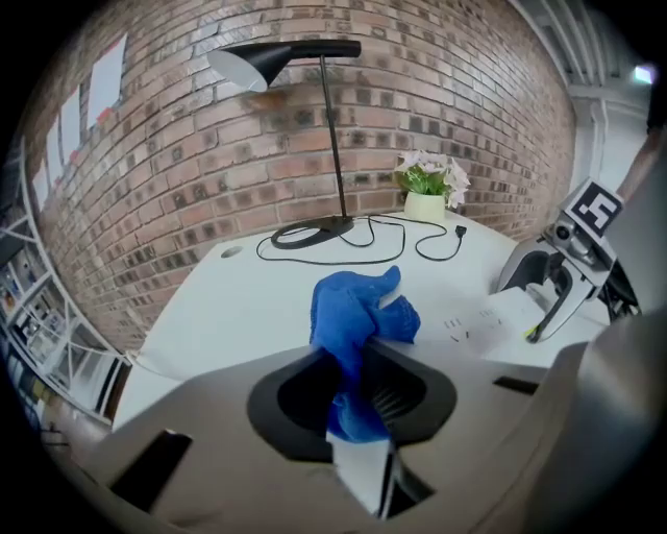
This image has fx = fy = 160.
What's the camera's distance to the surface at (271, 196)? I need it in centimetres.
Approximately 39.0 cm.
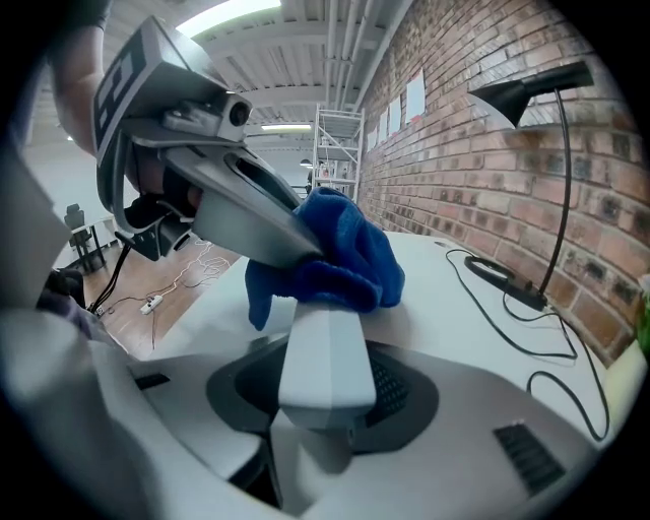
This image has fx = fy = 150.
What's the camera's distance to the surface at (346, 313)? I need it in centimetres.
Approximately 7.8 cm.
